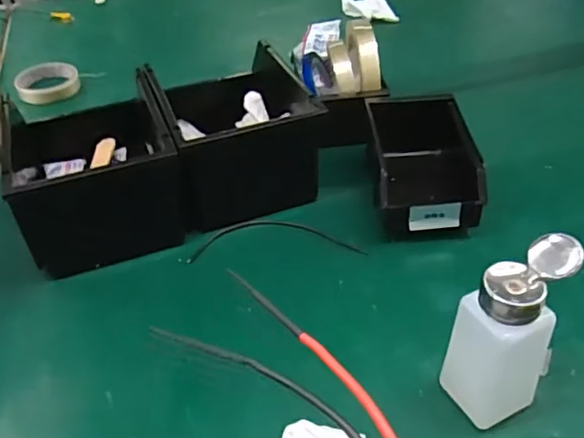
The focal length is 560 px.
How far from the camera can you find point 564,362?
461mm

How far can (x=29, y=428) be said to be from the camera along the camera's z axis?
0.449 m

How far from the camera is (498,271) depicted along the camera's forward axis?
1.234ft

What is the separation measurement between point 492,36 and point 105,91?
0.839 meters

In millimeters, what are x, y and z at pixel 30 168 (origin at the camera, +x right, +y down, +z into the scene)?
(-307, -59, 663)

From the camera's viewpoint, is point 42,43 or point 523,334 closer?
point 523,334

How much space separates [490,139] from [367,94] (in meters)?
0.179

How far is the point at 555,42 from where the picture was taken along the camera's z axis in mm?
1252

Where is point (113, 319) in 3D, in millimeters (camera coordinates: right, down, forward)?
(-167, 94, 528)

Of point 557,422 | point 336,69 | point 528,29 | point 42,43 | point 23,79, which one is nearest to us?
point 557,422

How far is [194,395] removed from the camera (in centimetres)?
45.7

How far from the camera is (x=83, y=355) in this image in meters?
0.500

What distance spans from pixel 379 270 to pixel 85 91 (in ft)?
1.757

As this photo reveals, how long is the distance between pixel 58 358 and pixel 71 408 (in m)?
0.057

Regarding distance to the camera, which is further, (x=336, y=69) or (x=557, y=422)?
(x=336, y=69)

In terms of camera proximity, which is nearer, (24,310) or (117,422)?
(117,422)

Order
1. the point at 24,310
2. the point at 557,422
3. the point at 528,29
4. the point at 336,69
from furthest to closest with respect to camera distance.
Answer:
1. the point at 528,29
2. the point at 336,69
3. the point at 24,310
4. the point at 557,422

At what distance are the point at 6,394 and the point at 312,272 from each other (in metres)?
0.288

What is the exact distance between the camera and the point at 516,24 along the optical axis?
4.018 feet

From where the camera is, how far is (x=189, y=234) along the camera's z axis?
23.42 inches

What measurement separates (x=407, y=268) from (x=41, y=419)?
1.146 feet

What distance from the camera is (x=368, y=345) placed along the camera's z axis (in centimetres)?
49.2

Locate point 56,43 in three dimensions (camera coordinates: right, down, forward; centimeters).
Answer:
(-40.8, -30.4, 97.9)
